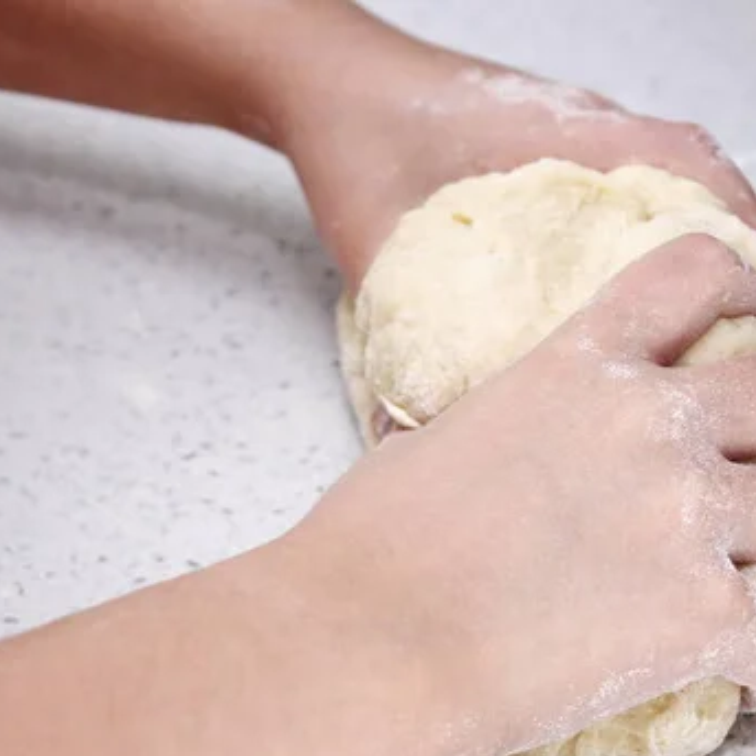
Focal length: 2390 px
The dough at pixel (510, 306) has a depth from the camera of 59 cm.
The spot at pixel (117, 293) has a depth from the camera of 70 cm.
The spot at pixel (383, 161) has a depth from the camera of 64 cm.
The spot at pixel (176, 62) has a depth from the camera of 68 cm.
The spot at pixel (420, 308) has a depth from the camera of 60 cm.
